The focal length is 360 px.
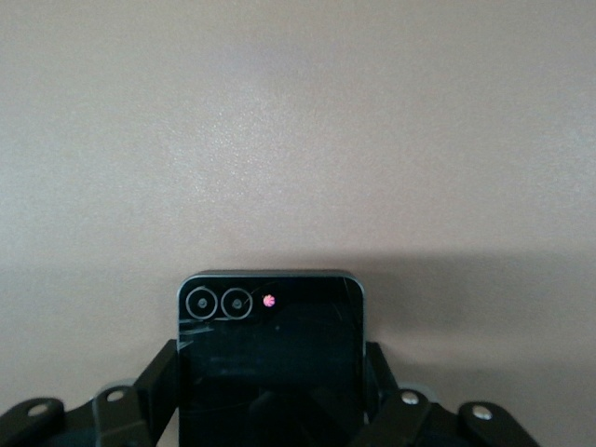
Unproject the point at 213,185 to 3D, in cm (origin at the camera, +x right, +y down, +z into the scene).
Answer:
(-3.8, -1.7, 15.6)

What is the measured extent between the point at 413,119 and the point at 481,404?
4.20 inches

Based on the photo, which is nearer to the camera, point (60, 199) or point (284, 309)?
point (284, 309)

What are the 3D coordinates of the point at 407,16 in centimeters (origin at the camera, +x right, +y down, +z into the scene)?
(4.5, -8.8, 15.0)

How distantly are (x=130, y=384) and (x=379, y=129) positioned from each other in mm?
156

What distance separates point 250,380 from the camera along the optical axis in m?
0.141

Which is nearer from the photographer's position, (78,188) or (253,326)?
(253,326)

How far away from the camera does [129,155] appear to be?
0.160 metres

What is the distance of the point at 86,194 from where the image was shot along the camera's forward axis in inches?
6.34

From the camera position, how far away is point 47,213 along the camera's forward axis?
16.3 cm

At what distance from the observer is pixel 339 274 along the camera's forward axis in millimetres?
142

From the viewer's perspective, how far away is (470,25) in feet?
0.485

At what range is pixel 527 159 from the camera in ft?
0.479

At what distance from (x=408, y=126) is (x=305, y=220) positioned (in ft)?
0.190

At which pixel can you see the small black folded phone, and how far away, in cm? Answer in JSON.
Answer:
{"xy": [271, 353], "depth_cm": 14.1}

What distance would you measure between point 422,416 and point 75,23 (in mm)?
208

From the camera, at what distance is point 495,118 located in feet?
0.482
